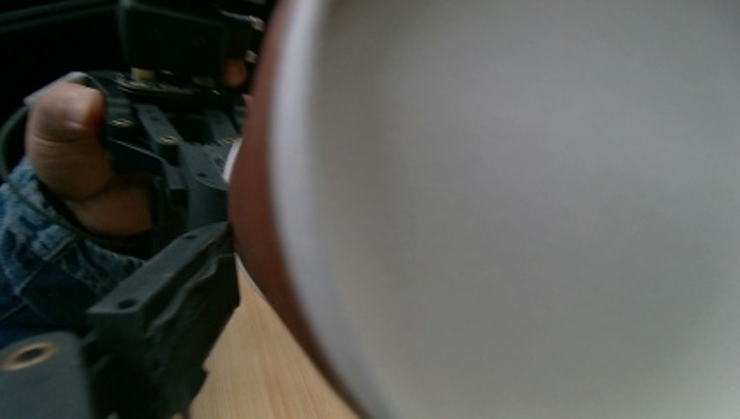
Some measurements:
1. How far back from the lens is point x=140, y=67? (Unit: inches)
Roughly 7.0 inches.
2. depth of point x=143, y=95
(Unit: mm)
Estimated at 169 millimeters.
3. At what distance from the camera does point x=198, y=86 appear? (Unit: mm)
The camera is 189 millimeters from point x=198, y=86.
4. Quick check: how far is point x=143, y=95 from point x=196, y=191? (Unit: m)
Just about 0.085 meters.
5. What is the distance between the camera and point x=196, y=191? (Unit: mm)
I'd say 116 millimeters.
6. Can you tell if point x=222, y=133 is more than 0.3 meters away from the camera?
No
